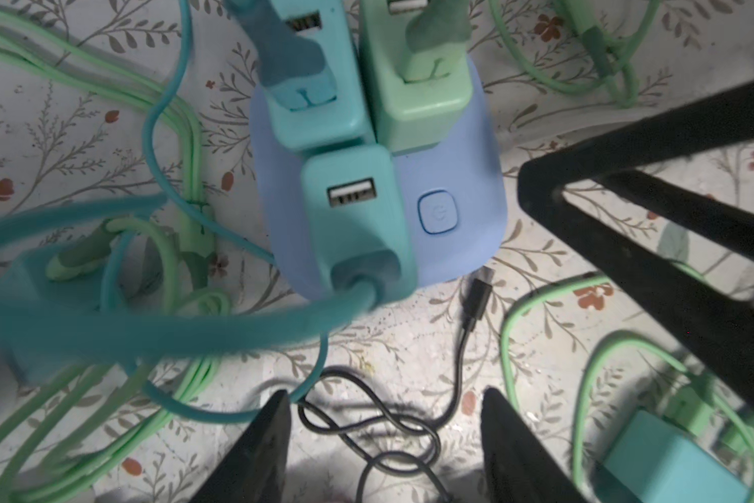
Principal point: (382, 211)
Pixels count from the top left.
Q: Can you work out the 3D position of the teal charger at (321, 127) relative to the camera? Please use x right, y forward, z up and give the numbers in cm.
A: (-1.6, 8.9, 2.1)
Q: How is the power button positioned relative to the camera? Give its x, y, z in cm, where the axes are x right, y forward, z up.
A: (2.1, 13.6, 0.3)
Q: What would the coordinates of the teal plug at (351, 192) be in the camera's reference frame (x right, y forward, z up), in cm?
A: (-0.8, 9.0, 0.5)
